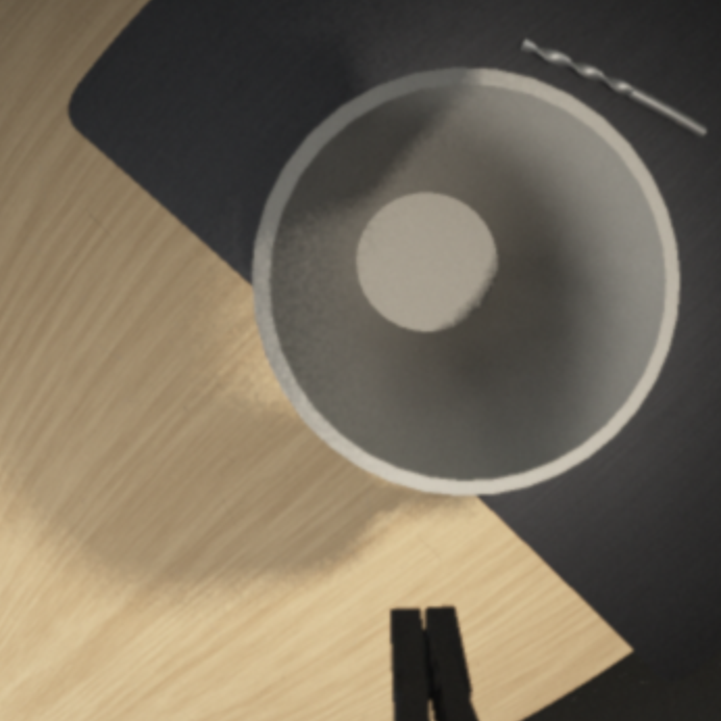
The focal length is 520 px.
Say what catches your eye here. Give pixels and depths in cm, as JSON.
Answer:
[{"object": "cup", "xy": [465, 282], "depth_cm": 17.6}]

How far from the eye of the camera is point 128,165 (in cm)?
17.2

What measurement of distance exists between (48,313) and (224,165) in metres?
0.093

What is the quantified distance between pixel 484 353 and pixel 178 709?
0.869 feet

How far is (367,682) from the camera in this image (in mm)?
228

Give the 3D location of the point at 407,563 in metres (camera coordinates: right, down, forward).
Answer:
(0.020, 0.087, 0.209)

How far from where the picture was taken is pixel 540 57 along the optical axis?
159 millimetres

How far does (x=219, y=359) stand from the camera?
189 mm

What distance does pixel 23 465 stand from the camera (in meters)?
0.203

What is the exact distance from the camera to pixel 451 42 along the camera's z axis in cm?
15.9

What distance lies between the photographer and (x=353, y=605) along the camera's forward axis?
215 mm

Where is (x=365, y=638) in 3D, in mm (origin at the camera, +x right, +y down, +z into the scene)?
(2, 131, 220)

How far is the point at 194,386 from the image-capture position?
7.56 inches

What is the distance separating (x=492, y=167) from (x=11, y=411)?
0.703ft
